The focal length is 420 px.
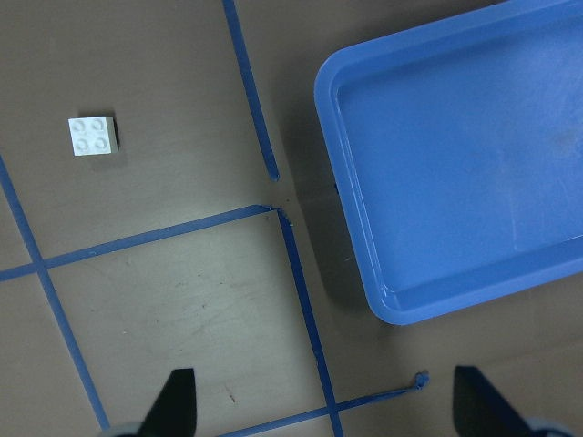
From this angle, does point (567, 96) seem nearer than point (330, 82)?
No

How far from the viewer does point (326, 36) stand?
0.383 m

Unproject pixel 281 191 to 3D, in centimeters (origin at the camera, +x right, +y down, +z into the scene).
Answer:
(-1.3, -2.6, 41.1)

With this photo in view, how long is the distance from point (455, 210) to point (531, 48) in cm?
16.8

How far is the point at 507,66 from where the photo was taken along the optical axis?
1.309 feet

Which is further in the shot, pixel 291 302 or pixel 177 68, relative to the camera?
pixel 291 302

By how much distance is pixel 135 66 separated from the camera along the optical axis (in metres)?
0.376

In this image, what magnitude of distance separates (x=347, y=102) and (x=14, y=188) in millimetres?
322

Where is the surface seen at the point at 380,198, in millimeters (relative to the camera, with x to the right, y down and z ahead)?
(84, -19, 419)

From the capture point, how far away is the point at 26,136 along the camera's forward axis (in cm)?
38.2

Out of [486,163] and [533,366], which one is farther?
[533,366]

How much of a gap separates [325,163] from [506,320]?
266 mm

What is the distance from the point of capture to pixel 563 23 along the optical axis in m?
0.394

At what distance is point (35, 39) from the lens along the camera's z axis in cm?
36.5

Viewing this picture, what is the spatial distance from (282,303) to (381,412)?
174 millimetres

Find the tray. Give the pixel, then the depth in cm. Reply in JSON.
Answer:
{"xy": [455, 182], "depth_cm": 42.1}

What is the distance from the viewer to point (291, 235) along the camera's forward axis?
16.58 inches

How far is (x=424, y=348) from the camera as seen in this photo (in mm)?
460
